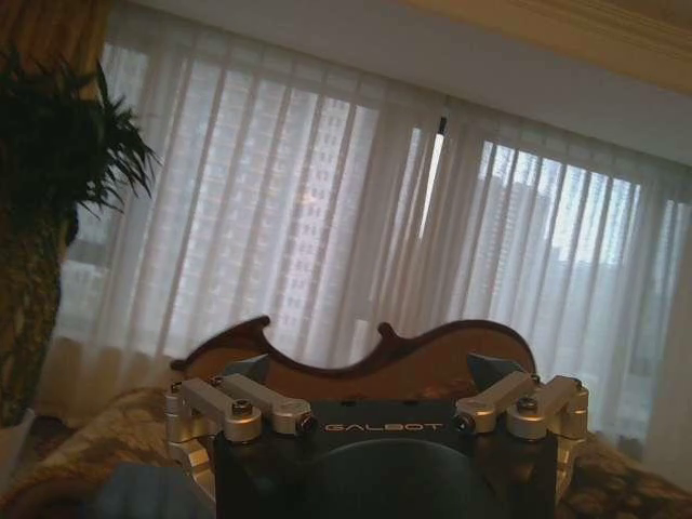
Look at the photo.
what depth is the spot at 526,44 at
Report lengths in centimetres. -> 175 cm
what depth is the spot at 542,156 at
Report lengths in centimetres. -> 278 cm
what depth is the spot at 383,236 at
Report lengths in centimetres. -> 260 cm
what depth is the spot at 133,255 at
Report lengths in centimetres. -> 239 cm
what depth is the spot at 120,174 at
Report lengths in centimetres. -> 206 cm
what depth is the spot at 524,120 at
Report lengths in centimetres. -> 276 cm
